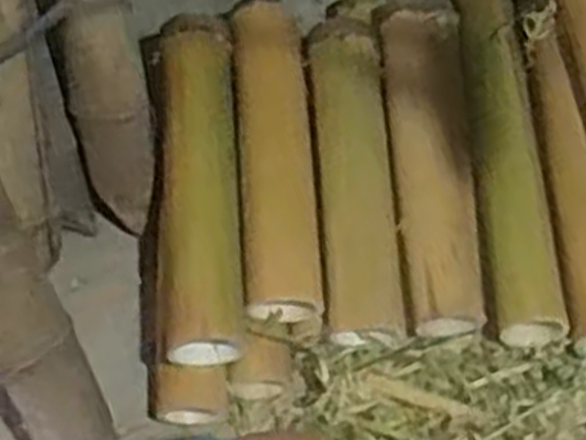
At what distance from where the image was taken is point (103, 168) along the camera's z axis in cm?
96.6

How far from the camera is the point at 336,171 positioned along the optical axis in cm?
98.0

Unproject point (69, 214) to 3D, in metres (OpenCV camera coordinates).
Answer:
(-0.224, -0.006, 0.996)

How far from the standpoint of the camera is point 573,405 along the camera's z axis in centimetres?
84.6

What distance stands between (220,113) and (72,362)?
278 millimetres

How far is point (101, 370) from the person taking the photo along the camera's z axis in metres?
1.01

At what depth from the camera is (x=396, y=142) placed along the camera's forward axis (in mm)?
987

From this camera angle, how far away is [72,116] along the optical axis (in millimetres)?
917

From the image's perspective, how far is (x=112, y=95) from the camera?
0.91 metres

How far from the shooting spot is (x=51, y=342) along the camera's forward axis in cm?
84.8

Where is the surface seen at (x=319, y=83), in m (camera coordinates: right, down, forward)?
(0.027, -0.138, 0.996)

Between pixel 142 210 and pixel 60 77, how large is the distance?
0.18 meters

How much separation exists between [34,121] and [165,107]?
0.15 meters

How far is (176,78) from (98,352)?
288 mm

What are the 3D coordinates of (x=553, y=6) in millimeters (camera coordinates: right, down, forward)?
(258, -212, 980)

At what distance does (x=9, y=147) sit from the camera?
86.3 centimetres

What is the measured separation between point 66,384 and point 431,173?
1.291ft
